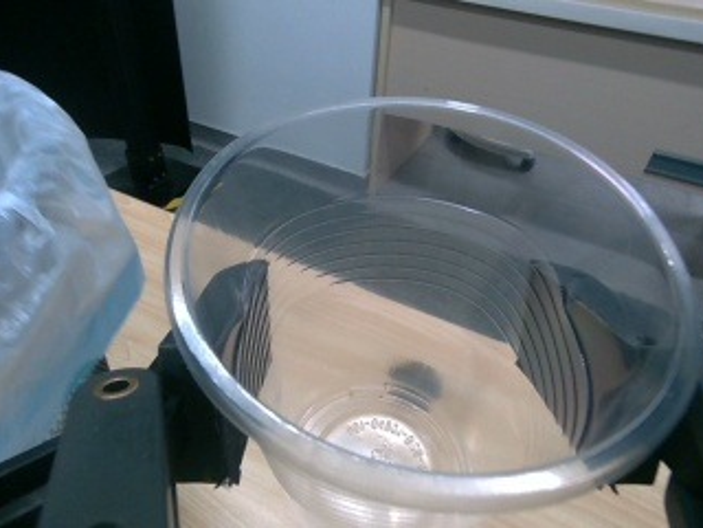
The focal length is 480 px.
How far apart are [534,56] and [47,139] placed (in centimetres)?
130.1

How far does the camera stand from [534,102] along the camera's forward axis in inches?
50.85

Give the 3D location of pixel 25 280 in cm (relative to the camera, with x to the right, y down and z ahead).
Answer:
(-9.7, 0.5, 14.1)

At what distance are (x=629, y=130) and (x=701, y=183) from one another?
22.7 cm

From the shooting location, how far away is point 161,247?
1.798 feet

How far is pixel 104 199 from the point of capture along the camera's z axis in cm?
17.6

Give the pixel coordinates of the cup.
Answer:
(429,320)

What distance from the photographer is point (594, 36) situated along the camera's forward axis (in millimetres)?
1132

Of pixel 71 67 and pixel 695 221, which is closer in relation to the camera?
pixel 71 67

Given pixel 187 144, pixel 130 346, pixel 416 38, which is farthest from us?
pixel 187 144

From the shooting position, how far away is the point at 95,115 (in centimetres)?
162.8

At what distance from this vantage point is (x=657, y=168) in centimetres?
123.6

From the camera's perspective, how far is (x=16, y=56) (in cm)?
141.6

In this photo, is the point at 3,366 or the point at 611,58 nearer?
the point at 3,366

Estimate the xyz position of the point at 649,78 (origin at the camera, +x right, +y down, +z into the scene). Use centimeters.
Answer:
(71.3, -44.4, 112.7)

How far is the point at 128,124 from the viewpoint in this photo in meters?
1.58

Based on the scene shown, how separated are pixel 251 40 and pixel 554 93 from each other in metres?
0.98

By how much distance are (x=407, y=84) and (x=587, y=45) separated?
0.50m
